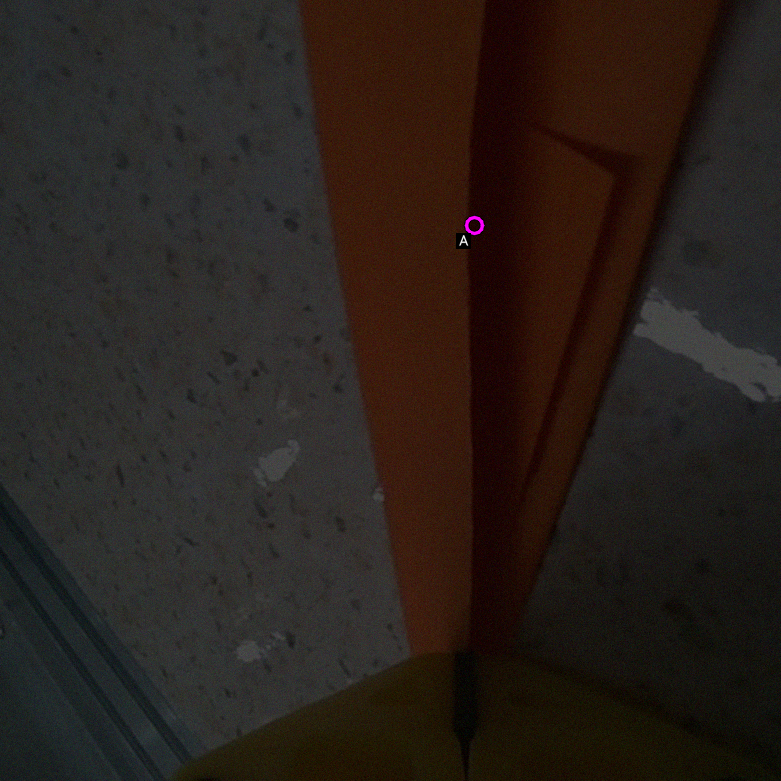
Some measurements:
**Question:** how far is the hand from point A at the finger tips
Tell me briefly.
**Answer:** Roughly 5.6 centimetres.

